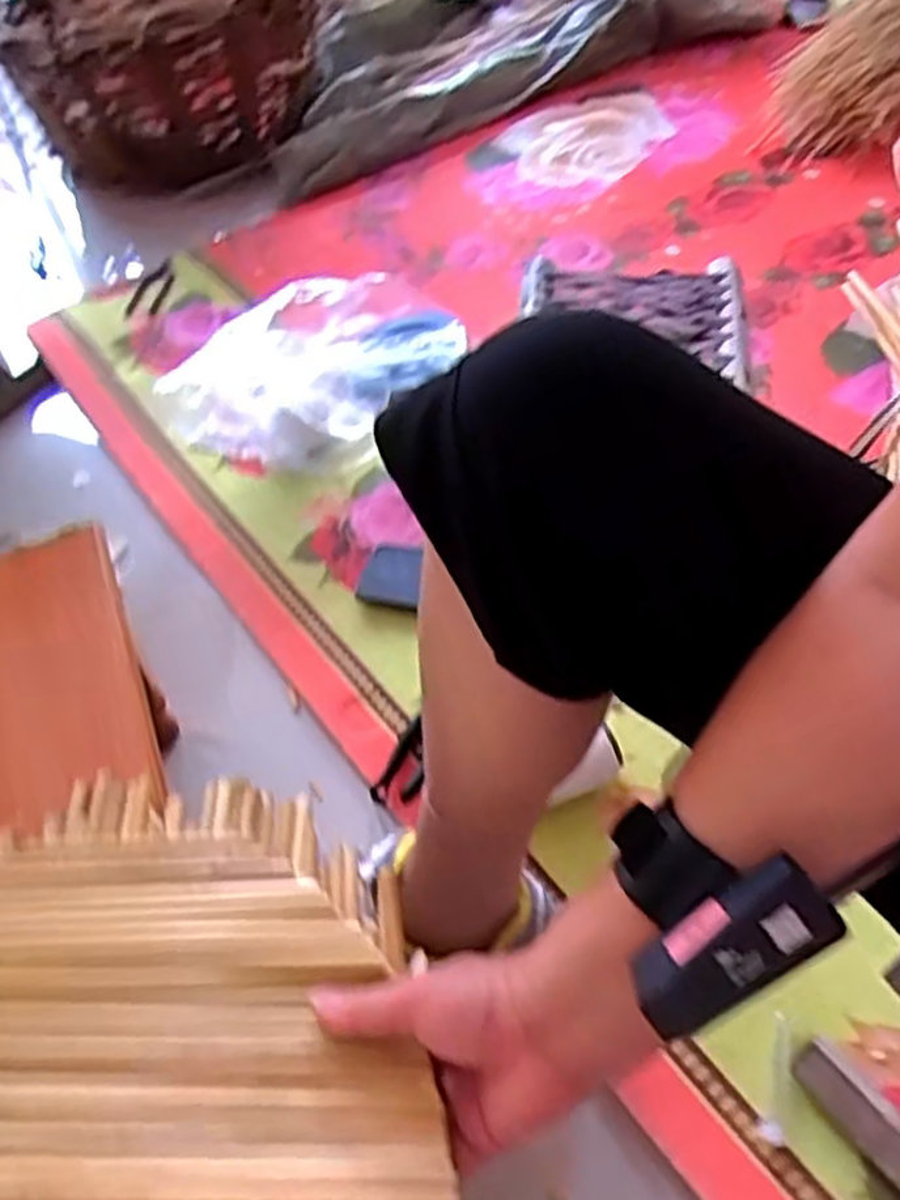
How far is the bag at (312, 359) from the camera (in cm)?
103.8
